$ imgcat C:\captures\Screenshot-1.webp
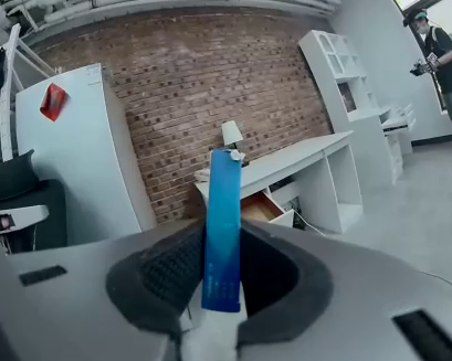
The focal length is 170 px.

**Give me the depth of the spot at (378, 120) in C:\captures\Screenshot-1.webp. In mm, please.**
The depth is 1216mm.

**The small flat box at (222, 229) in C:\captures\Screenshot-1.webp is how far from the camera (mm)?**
The depth is 108mm.

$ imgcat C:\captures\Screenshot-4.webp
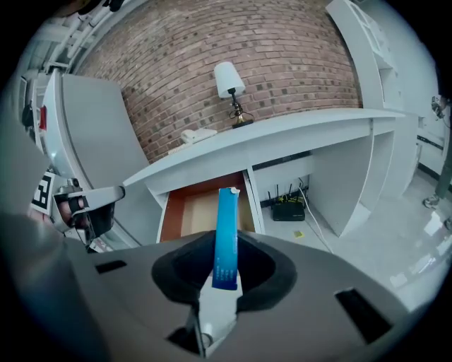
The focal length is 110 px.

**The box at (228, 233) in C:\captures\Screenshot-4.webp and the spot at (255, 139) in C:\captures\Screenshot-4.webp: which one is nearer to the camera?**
The box at (228, 233) in C:\captures\Screenshot-4.webp.

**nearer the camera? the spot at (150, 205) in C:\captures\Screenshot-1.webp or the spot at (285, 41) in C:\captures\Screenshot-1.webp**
The spot at (150, 205) in C:\captures\Screenshot-1.webp is the nearer one.

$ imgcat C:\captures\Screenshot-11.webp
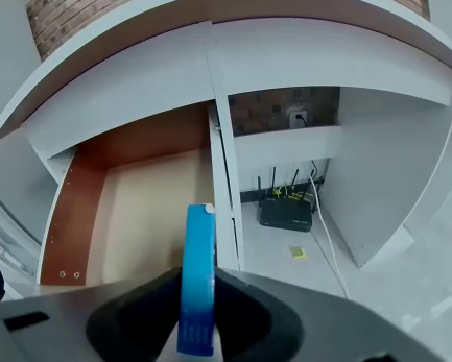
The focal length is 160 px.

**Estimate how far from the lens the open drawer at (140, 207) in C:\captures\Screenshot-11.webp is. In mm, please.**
That's 264mm.

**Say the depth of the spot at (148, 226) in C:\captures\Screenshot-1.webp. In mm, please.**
The depth is 887mm.

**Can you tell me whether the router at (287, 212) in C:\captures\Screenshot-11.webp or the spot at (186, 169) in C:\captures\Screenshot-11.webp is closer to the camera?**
the spot at (186, 169) in C:\captures\Screenshot-11.webp

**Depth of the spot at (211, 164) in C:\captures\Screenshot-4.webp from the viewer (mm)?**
The depth is 257mm.

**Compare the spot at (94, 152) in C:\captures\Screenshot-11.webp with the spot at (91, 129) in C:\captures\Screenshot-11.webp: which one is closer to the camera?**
I'd say the spot at (91, 129) in C:\captures\Screenshot-11.webp.

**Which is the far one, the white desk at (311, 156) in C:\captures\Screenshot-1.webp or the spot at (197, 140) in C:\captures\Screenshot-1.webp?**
Farther: the spot at (197, 140) in C:\captures\Screenshot-1.webp

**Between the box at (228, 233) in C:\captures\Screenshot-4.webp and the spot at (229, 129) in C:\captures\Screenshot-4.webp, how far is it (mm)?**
My estimate is 734mm.

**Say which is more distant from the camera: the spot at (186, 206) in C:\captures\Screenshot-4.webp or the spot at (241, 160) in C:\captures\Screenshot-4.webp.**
the spot at (186, 206) in C:\captures\Screenshot-4.webp

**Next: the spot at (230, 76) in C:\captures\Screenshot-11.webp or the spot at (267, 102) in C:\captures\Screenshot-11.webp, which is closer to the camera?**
Pretty sure it's the spot at (230, 76) in C:\captures\Screenshot-11.webp.

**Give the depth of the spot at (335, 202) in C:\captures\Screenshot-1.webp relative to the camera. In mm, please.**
Roughly 1144mm.

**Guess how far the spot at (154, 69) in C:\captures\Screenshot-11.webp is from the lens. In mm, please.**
Around 131mm.

